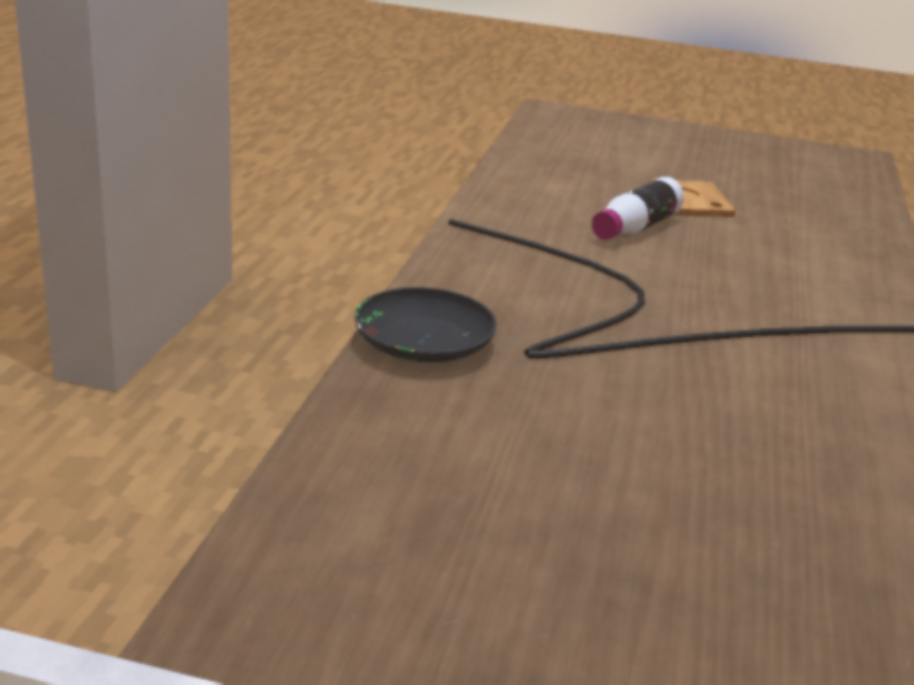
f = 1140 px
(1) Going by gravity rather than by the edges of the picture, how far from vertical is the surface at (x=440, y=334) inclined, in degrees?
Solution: ~90 degrees.
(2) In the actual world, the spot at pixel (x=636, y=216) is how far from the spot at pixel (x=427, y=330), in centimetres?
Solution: ~31.5 cm.
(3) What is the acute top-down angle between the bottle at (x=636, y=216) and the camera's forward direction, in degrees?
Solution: ~36 degrees.
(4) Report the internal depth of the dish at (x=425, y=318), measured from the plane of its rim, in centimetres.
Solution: ~1.9 cm.
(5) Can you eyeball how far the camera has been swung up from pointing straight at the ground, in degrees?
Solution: ~62 degrees.
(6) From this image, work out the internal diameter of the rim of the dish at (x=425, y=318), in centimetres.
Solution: ~11.4 cm.
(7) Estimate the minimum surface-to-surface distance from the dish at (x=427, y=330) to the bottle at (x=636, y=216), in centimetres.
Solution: ~23.2 cm.
